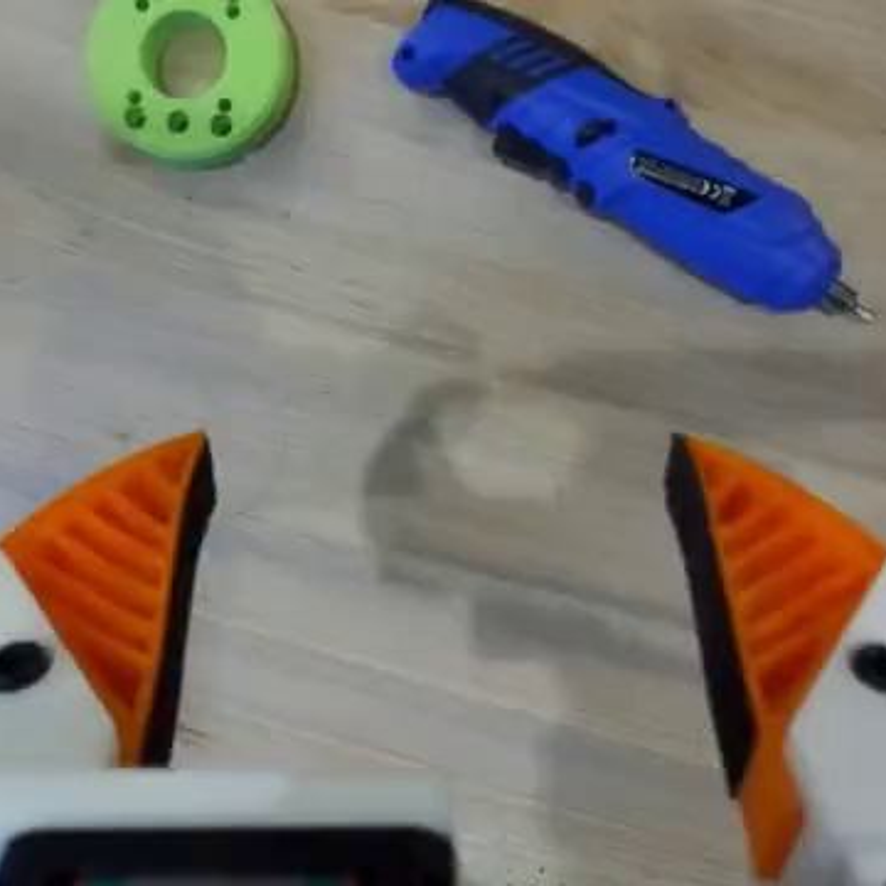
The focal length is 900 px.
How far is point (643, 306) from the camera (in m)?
0.402
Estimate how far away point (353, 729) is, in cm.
41.8
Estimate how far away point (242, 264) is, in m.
0.410
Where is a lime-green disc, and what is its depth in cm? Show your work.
Location: (200, 131)
Edge pixels: (92, 83), (294, 83)
Span in the image = 294 - 92 = 202 px
True span ≈ 8.7 cm
Depth = focal length · true span / span in the image = 900 · 8.7 / 202 = 38.8 cm
